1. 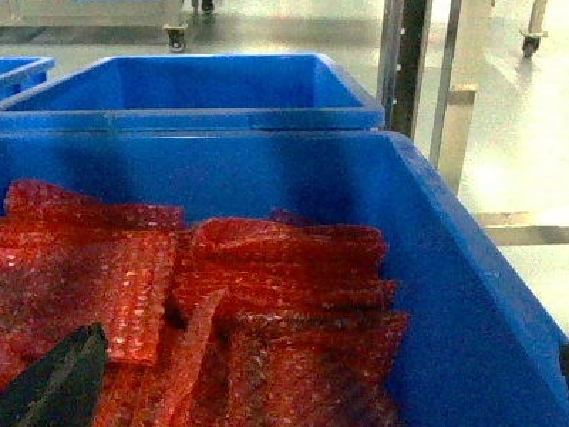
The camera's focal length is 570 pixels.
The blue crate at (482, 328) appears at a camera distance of 10 in.
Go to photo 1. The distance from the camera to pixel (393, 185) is 17 in.
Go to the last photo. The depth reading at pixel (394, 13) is 28 in.
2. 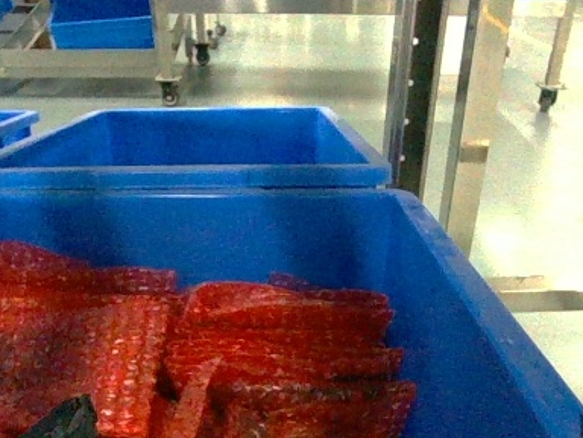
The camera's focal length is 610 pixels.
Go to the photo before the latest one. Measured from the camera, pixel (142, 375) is 13 in away.
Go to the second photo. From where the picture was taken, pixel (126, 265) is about 19 in away.
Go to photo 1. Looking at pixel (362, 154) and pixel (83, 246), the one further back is pixel (362, 154).
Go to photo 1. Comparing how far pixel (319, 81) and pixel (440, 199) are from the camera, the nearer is pixel (440, 199).
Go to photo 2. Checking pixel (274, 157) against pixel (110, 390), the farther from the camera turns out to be pixel (274, 157).
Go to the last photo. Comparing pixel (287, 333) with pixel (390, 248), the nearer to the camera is pixel (287, 333).
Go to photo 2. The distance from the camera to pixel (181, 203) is 19 in.
